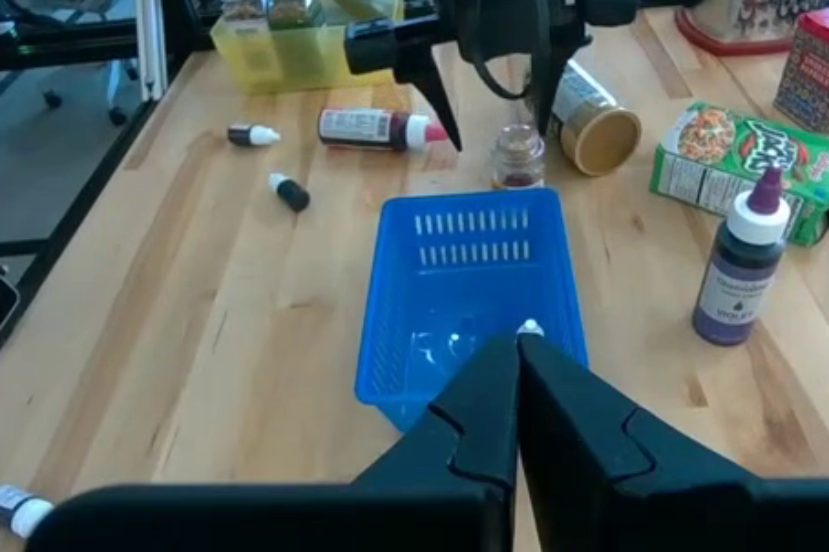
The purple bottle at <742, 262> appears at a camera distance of 0.31 m.
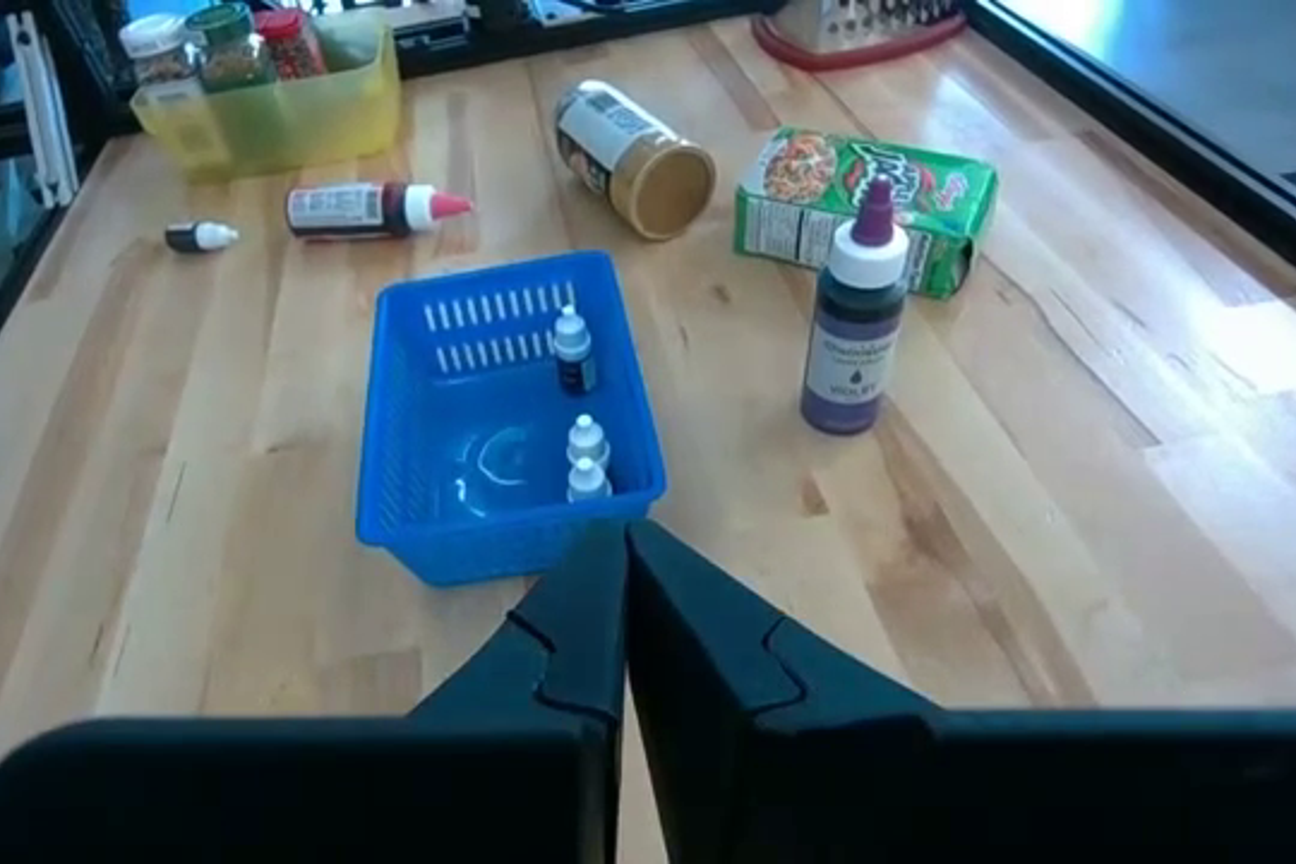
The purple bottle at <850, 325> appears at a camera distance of 0.31 m.
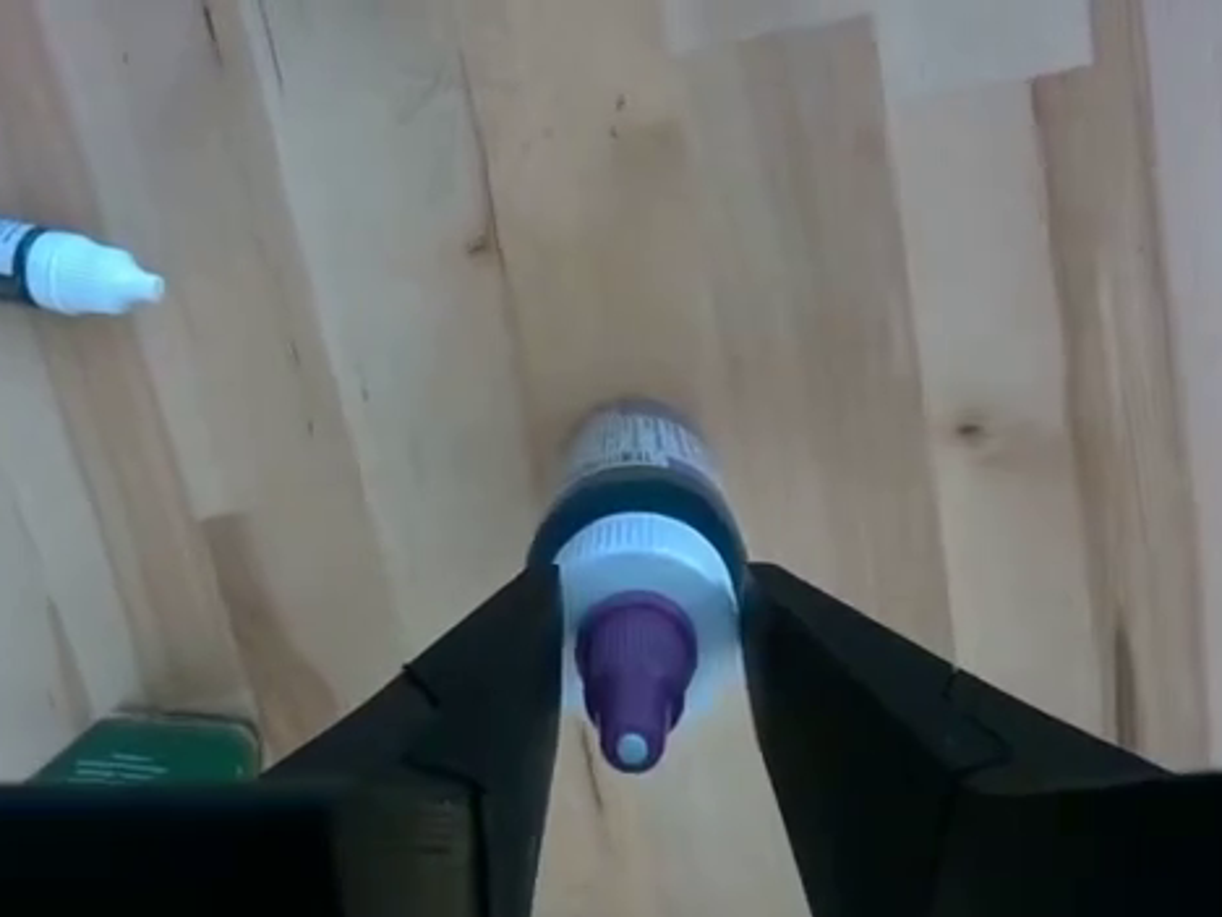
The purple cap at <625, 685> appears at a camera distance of 0.09 m.
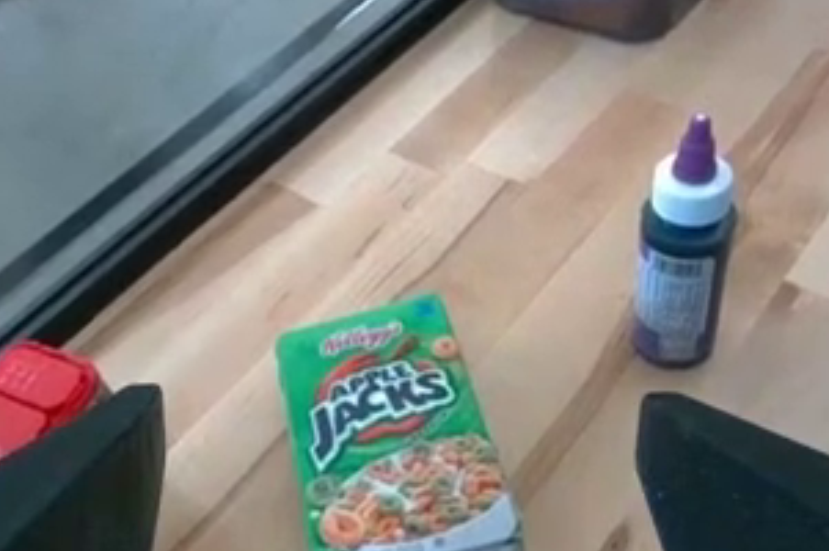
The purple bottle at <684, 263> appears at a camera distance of 0.33 m.
